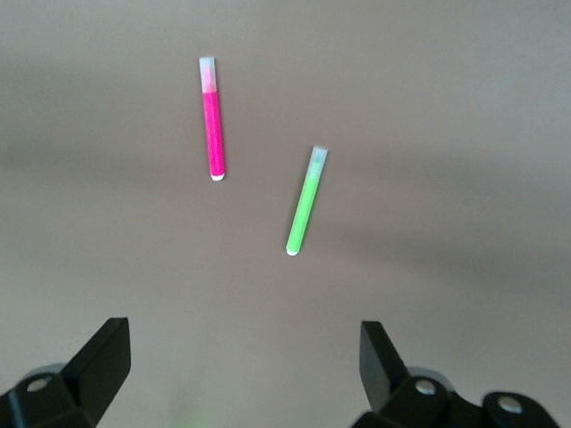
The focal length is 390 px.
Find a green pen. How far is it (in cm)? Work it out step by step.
Location: (318, 155)
Opposite edges: (291, 255), (321, 147)
Span in pixels = sqrt((321 - 291)**2 + (255 - 147)**2) = 112 px
Physical span ~ 13.5 cm
Distance = focal length * physical span / span in pixels = 390 * 13.5 / 112 = 47.0 cm
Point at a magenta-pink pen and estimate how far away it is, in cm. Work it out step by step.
Location: (208, 73)
Opposite edges: (206, 56), (218, 180)
Span in pixels = sqrt((218 - 206)**2 + (180 - 56)**2) = 125 px
Physical span ~ 13.2 cm
Distance = focal length * physical span / span in pixels = 390 * 13.2 / 125 = 41.2 cm
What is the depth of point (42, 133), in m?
0.46
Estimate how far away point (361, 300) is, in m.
0.49
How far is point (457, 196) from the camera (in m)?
0.43
